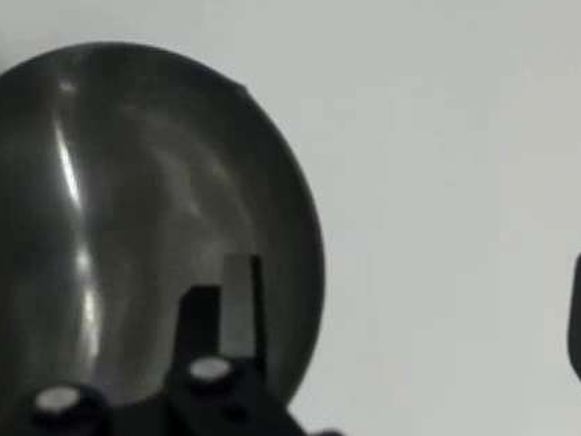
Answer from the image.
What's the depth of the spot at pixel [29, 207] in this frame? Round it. 21 centimetres
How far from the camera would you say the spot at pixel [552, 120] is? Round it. 59 centimetres
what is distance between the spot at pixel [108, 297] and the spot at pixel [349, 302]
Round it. 16 centimetres
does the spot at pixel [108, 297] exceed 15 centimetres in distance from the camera yes
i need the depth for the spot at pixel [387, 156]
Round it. 39 centimetres
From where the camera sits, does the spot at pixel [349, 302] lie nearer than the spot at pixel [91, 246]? no
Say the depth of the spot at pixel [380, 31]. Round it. 38 centimetres
